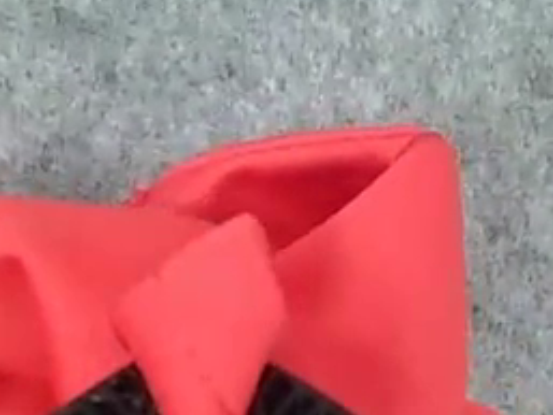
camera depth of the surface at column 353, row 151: 17.6 cm.
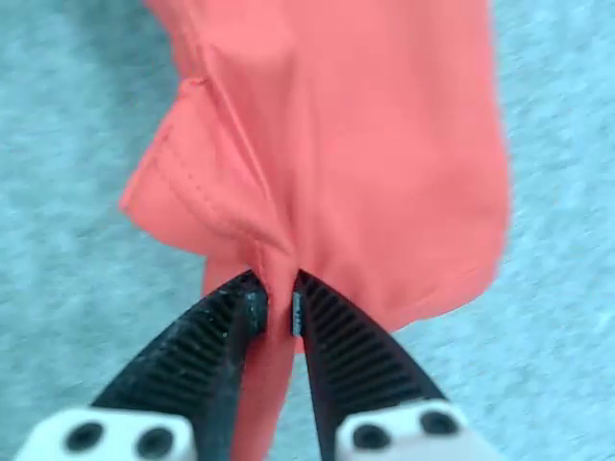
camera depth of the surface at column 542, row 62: 18.8 cm.
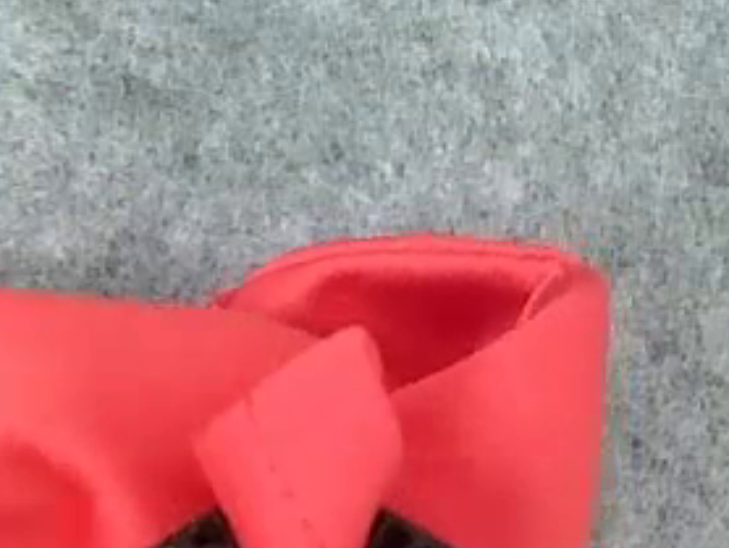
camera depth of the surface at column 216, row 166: 19.0 cm.
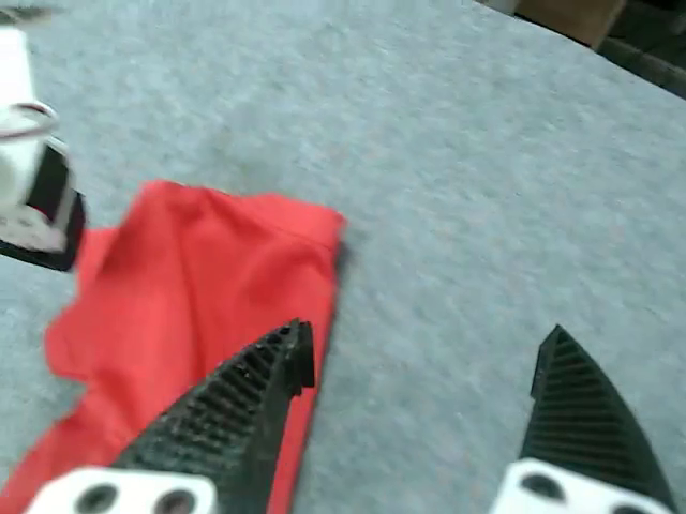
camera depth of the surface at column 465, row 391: 29.2 cm.
